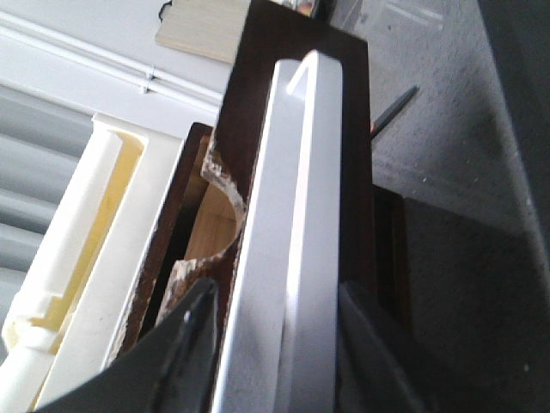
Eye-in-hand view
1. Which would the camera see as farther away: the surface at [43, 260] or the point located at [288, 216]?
the surface at [43, 260]
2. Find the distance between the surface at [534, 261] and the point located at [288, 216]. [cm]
~19.6cm
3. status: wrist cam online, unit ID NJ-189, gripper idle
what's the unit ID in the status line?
NJ-189
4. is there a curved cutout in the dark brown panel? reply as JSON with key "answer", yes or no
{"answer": "yes"}
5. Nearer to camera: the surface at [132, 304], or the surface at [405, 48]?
the surface at [132, 304]
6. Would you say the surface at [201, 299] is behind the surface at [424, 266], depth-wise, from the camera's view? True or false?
false
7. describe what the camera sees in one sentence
A tilted close-up of a long silver-grey object in front of dark brown panels, with white pipes and a pale cream object on the left and a dark speckled surface on the right.
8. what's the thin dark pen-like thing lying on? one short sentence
It's lying on the dark grey speckled surface.
